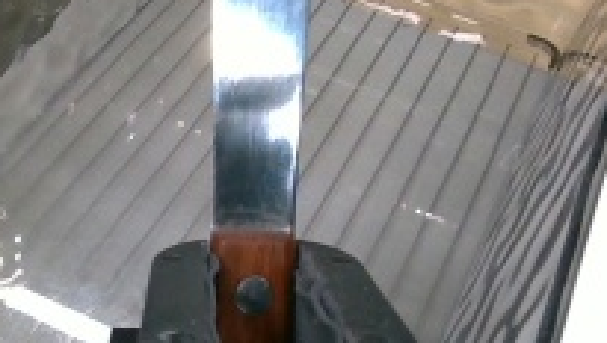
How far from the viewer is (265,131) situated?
0.091 metres

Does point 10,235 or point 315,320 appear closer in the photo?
point 315,320

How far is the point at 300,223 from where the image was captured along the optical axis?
20.1cm

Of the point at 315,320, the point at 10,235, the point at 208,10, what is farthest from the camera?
the point at 208,10

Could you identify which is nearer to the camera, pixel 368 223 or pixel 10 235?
pixel 10 235

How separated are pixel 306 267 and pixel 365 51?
0.566 ft

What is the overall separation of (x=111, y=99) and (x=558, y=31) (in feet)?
0.540

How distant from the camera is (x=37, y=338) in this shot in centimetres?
16.3

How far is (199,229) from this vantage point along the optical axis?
0.193 metres

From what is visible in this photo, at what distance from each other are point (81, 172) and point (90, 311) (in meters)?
0.050

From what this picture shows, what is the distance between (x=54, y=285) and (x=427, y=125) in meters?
0.136

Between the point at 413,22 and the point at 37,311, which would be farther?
the point at 413,22

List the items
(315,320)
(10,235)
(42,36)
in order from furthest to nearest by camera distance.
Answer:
(42,36) → (10,235) → (315,320)

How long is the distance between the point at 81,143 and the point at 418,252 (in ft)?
0.369

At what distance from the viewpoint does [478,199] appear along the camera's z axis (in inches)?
8.61

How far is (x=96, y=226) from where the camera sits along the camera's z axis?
188mm

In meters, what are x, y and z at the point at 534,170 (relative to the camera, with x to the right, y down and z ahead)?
(0.062, 0.000, 0.193)

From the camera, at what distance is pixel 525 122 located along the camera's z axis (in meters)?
0.244

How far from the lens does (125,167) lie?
0.203m

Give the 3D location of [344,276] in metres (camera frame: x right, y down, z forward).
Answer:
(0.005, 0.014, 0.089)

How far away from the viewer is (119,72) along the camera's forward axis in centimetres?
22.8

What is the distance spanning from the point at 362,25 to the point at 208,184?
0.323ft

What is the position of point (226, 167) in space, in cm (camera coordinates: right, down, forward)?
(-1.1, -0.1, 9.1)
